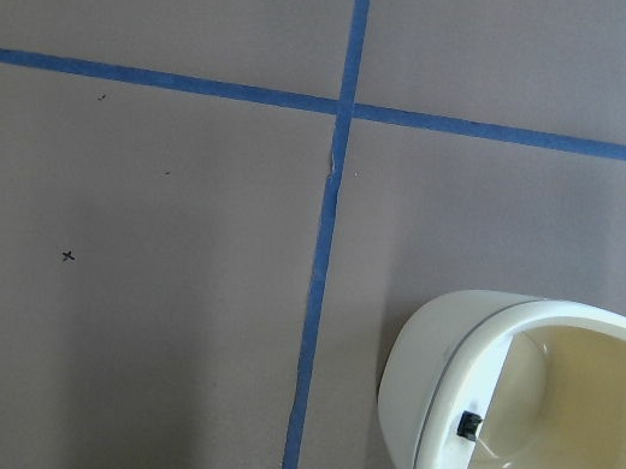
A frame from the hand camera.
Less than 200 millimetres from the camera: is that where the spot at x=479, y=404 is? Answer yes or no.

no

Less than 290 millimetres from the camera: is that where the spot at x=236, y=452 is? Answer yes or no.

no

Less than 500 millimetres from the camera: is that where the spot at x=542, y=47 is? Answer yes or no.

yes

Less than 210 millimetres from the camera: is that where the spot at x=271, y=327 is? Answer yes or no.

no

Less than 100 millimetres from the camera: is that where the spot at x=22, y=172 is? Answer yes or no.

no

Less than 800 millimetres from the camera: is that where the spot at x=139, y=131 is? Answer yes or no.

yes

